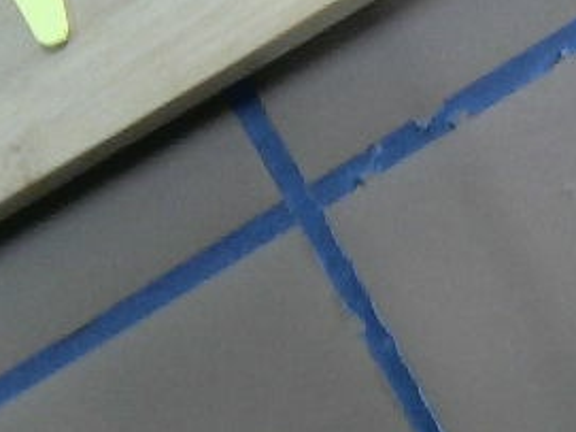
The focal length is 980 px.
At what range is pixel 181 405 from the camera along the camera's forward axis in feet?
1.156

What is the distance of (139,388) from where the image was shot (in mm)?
357

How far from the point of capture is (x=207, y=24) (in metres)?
0.333

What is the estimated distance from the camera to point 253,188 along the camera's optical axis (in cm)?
34.5

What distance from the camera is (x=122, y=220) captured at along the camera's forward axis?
359 mm

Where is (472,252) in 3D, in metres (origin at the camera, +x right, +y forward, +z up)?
(0.061, 0.323, -0.012)

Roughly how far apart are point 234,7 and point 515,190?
11.0cm

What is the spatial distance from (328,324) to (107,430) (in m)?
0.092

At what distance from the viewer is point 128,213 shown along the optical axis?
35.8 centimetres

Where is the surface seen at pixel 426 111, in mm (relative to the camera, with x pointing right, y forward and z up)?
(46, 328, 35)

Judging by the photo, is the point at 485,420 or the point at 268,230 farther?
the point at 268,230

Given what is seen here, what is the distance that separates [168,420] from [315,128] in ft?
0.380

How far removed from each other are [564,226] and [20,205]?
0.628 feet

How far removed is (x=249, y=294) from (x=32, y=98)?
99 millimetres

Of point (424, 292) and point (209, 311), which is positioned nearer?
point (424, 292)

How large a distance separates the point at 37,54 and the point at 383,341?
0.153m

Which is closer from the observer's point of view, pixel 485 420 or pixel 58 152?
pixel 485 420

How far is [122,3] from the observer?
13.47 inches

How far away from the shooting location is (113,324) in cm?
36.0

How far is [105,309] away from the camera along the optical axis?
0.361 meters

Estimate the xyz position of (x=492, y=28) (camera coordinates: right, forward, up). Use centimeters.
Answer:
(6.7, 32.2, 6.1)
